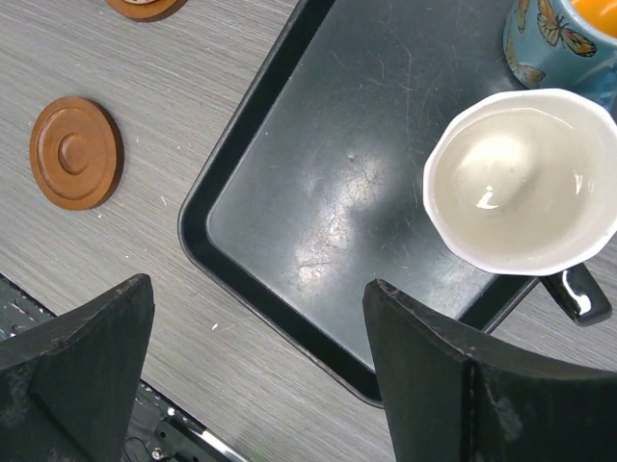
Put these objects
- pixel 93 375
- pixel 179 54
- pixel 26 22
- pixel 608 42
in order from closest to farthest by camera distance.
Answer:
pixel 93 375
pixel 608 42
pixel 179 54
pixel 26 22

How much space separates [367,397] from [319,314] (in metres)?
0.073

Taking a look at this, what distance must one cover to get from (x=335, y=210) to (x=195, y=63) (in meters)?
0.174

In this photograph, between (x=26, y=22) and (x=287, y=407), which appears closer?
(x=287, y=407)

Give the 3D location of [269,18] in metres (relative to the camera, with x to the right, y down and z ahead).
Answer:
(-0.032, -0.168, 0.329)

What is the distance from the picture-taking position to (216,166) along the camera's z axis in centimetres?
33.5

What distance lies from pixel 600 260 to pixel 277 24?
0.285 m

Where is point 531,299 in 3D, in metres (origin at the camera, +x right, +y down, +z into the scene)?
(0.154, 0.048, 0.306)

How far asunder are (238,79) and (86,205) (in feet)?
0.627

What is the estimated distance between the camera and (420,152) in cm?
31.2

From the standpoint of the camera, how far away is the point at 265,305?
1.118ft

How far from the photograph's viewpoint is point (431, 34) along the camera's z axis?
30.2 centimetres

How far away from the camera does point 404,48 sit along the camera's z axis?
0.308 m

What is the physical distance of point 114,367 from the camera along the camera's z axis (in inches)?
4.15

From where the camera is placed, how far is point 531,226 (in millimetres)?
245

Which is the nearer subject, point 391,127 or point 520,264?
point 520,264

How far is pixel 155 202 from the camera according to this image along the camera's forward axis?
37.5 cm
